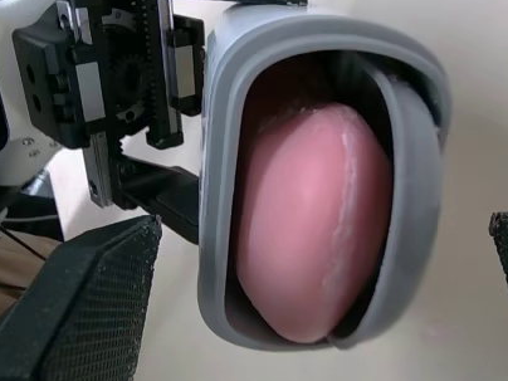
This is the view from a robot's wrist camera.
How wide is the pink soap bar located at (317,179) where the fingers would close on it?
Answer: 1.0 inches
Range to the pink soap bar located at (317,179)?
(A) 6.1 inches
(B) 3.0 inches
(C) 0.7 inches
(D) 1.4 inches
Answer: (B)
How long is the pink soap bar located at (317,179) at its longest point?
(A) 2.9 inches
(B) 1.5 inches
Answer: (B)
